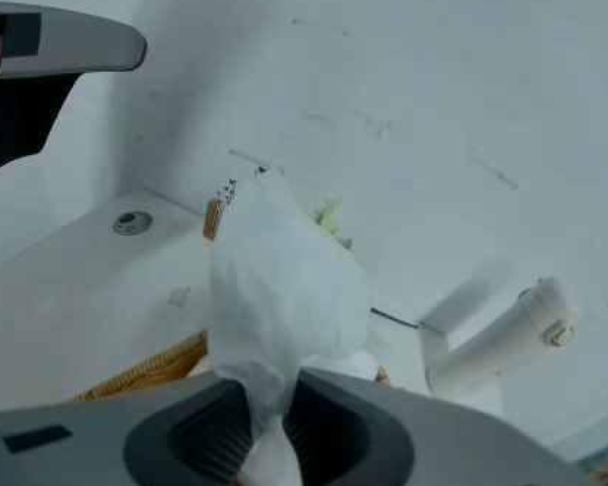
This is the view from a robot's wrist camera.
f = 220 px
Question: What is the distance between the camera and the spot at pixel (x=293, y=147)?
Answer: 267 millimetres.

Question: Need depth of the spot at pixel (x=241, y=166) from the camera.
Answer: Around 295 millimetres.

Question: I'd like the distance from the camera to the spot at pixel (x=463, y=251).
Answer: Depth: 261 millimetres.

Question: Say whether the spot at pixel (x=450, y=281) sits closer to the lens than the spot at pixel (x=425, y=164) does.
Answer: No

